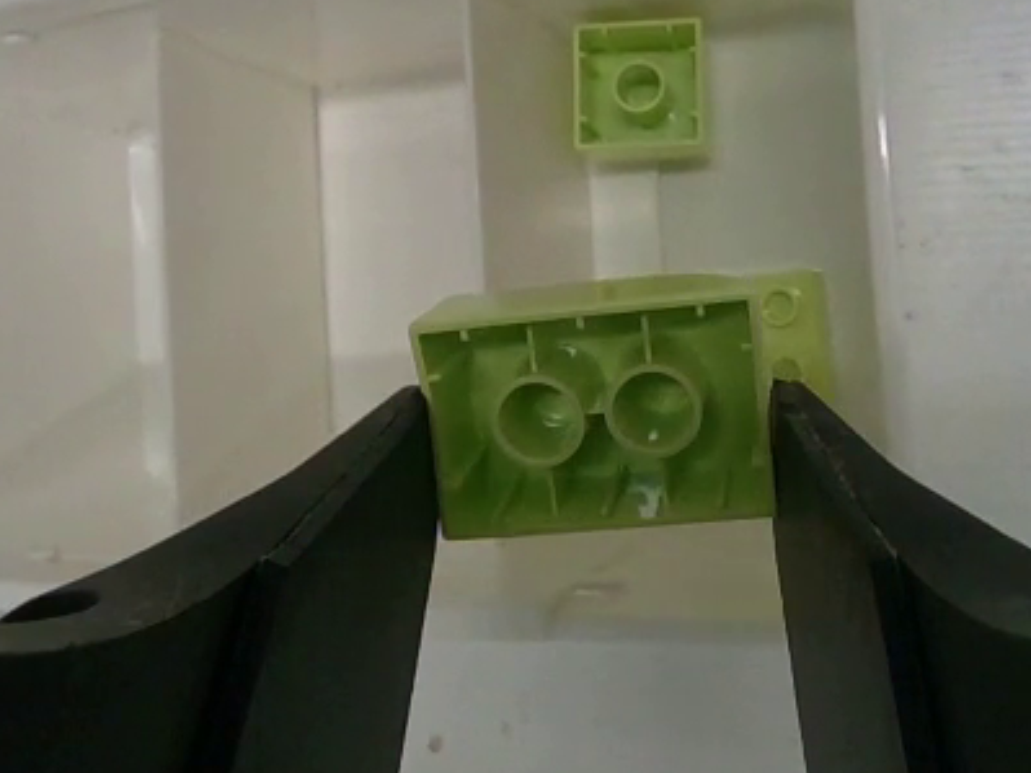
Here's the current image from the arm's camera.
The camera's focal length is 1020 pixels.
From this photo, how wide is the green square at x=642, y=94?
=> 3.2 cm
What's the depth of the green square at x=642, y=94 in this frame?
=> 25.6 cm
